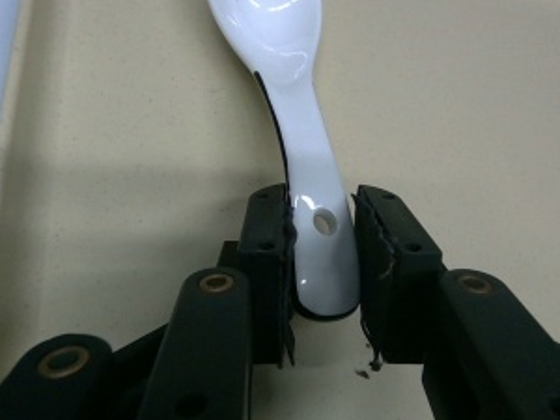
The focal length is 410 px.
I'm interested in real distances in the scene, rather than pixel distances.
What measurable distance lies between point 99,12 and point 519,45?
0.190 meters

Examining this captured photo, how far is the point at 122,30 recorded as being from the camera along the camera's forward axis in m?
0.129

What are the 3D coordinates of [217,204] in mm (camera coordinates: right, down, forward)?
(-17, -2, 113)

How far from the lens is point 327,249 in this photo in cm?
9.1

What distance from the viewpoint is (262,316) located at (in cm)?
7.4

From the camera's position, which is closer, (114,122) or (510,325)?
(510,325)

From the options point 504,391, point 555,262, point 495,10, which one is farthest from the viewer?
point 495,10

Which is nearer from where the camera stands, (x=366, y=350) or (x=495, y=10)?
(x=366, y=350)

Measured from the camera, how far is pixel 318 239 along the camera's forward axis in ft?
0.299

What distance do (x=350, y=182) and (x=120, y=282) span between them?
74 mm

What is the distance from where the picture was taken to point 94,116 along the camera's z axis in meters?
0.113

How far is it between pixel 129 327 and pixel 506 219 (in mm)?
128

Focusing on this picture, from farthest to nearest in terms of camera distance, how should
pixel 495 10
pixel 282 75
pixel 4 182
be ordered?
pixel 495 10 → pixel 282 75 → pixel 4 182

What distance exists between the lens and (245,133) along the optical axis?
0.126 m

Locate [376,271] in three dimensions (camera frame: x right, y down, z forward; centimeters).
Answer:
(2.0, 1.2, 8.2)

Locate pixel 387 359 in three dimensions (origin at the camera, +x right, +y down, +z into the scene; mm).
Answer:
(21, 29, 79)

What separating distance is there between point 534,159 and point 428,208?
6.4cm

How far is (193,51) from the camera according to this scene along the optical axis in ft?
0.440

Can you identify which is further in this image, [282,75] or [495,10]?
[495,10]

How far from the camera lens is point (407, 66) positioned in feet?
0.538

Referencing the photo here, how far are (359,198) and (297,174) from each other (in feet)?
0.052

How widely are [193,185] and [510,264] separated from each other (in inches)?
4.20

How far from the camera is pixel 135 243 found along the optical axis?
0.332 feet
